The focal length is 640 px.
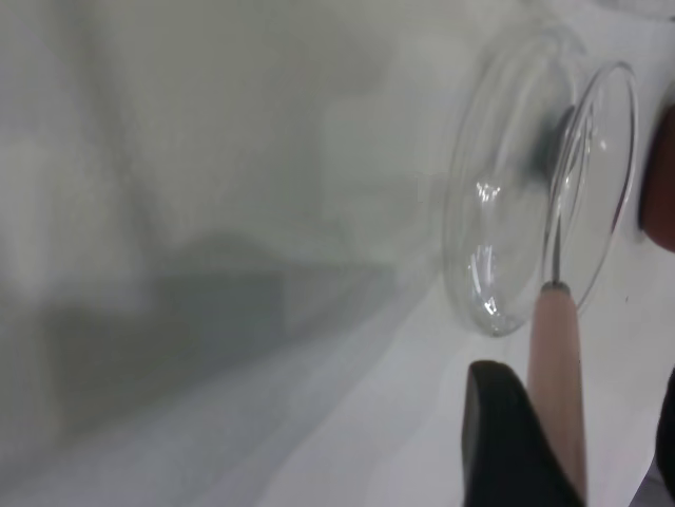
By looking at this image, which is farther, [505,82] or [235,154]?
[505,82]

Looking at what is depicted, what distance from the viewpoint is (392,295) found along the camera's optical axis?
0.161 m

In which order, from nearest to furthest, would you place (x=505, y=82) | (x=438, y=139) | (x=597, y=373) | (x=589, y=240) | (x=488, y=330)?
(x=438, y=139), (x=505, y=82), (x=488, y=330), (x=589, y=240), (x=597, y=373)

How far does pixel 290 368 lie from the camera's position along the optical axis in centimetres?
13.2

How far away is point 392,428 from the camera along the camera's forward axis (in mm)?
176

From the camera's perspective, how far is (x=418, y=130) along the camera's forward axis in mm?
154

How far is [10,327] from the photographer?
0.081 meters

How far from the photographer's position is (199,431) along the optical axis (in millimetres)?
114

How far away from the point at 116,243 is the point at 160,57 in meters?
0.027

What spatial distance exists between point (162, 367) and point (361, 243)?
56 millimetres

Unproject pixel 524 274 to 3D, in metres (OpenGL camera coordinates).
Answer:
(0.066, -0.005, -0.239)

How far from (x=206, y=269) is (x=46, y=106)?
0.120 ft

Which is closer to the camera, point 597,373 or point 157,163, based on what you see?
point 157,163

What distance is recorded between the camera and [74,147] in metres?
0.083

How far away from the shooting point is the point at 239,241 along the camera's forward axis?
11.2cm

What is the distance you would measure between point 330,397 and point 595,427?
34.0cm

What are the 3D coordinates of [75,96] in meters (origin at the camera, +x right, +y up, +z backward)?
(-0.034, 0.021, -0.082)

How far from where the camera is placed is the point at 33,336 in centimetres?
8.4

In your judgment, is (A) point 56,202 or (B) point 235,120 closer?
(A) point 56,202

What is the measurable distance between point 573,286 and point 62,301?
250 millimetres

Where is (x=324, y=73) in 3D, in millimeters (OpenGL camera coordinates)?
(-4, 35, -122)

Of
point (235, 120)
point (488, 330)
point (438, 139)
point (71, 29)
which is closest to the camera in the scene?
point (71, 29)

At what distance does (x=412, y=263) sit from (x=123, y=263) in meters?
0.088
